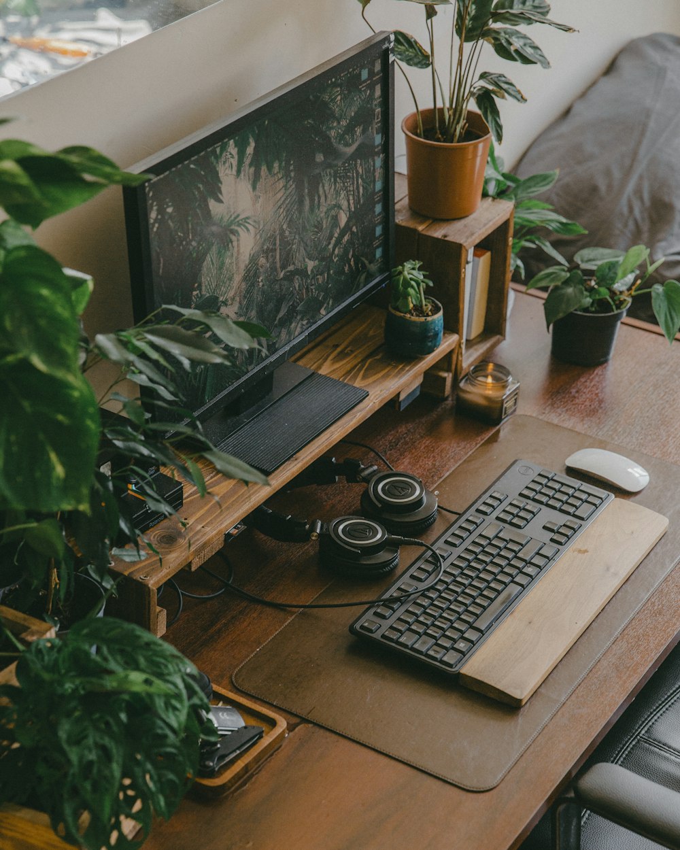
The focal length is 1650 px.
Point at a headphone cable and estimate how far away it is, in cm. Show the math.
Location: (332, 604)
Opposite edges: (199, 568), (440, 576)
Size in the image = √((440 − 199)² + (576 − 568)²) = 241 px
Physical size ≈ 28.5 cm
Depth = focal length × physical size ÷ size in the image = 1650 × 28.5 ÷ 241 = 195.1 cm
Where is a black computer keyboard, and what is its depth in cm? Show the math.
Location: (482, 564)
Opposite edges: (390, 646), (576, 480)
Size in the image = √((576 − 390)² + (646 − 480)²) = 249 px
Physical size ≈ 29.6 cm
Depth = focal length × physical size ÷ size in the image = 1650 × 29.6 ÷ 249 = 196.1 cm
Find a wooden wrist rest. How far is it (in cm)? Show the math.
Location: (563, 602)
Opposite edges: (483, 693), (648, 509)
Size in the image = √((648 − 483)² + (693 − 509)²) = 247 px
Physical size ≈ 28.6 cm
Depth = focal length × physical size ÷ size in the image = 1650 × 28.6 ÷ 247 = 191.1 cm
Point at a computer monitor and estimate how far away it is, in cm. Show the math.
Location: (273, 241)
Opposite edges: (222, 445), (324, 64)
Size in the image = √((324 − 222)² + (445 − 64)²) = 394 px
Physical size ≈ 47.6 cm
Depth = focal length × physical size ÷ size in the image = 1650 × 47.6 ÷ 394 = 199.3 cm
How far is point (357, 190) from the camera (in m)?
2.095
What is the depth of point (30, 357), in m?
1.318
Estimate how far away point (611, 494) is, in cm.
206.9
